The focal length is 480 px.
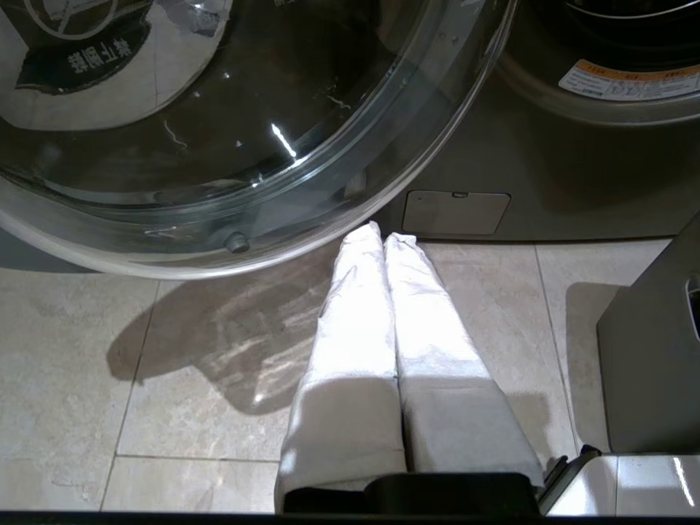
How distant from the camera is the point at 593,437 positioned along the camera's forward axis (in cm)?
70.3

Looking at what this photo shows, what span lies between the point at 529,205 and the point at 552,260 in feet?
0.470

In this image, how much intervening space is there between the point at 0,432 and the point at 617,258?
3.495 feet

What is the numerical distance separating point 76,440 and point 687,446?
31.93 inches

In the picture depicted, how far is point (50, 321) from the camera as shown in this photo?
79.6 centimetres

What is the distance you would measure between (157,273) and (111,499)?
52.9 cm

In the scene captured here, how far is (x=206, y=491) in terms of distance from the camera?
0.662 meters

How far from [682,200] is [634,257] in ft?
0.422

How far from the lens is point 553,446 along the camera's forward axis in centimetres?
69.8

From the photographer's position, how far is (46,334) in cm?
78.5

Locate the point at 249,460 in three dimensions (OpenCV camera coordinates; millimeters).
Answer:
(-147, 288, 684)

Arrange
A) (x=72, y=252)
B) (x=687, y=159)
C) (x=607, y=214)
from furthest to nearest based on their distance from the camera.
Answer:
1. (x=607, y=214)
2. (x=687, y=159)
3. (x=72, y=252)

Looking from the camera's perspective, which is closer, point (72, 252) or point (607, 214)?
point (72, 252)

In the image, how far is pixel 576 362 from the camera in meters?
0.766

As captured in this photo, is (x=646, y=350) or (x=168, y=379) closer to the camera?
(x=646, y=350)

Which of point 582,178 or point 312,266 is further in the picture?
point 312,266

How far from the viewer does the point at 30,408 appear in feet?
2.360

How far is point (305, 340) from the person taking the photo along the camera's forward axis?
2.569 ft

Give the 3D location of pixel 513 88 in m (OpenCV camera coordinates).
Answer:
(0.202, -0.216, 0.595)

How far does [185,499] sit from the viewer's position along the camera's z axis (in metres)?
0.656

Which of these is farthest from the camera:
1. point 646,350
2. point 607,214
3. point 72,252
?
point 607,214

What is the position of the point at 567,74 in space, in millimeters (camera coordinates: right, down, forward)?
(279, -242, 618)

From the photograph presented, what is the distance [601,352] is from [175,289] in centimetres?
72.0
